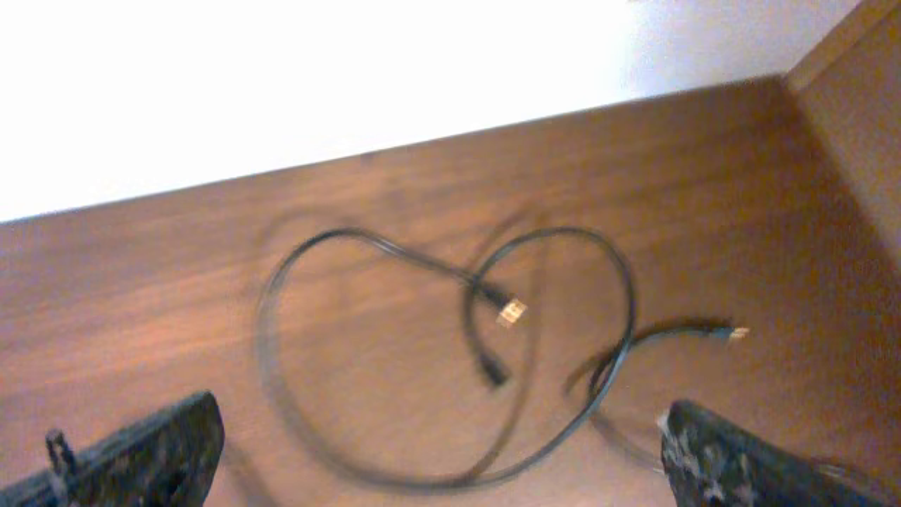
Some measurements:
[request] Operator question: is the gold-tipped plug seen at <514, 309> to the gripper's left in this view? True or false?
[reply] False
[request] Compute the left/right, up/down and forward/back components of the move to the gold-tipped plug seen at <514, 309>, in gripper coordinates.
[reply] 5.4 centimetres right, then 12.7 centimetres down, then 25.2 centimetres forward
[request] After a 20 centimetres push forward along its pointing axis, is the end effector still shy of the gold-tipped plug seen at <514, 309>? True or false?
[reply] True
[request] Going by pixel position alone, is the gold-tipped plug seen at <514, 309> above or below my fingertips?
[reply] Above
